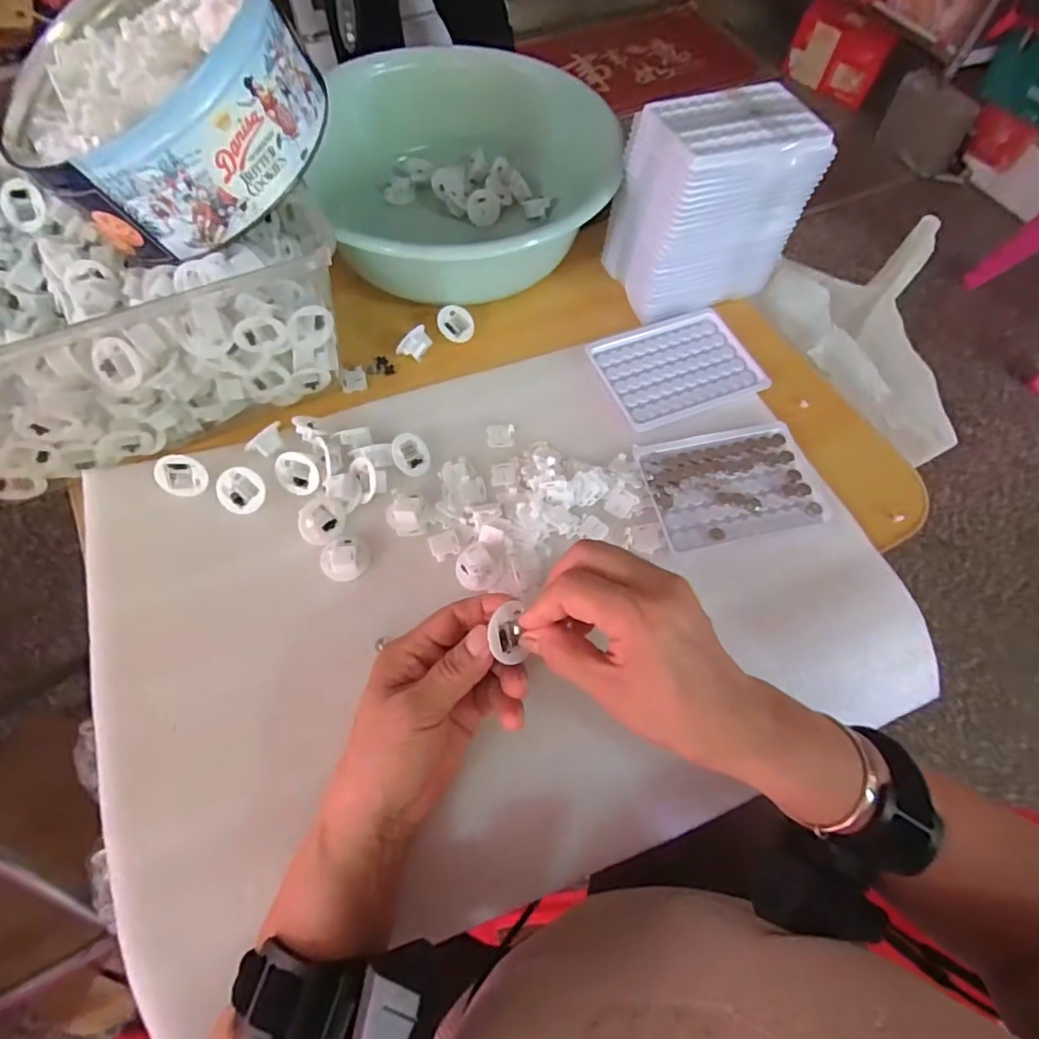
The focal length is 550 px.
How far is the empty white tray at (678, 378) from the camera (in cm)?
47.1
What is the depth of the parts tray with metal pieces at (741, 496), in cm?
41.4
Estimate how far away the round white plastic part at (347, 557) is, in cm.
37.5
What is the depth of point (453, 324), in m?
0.476
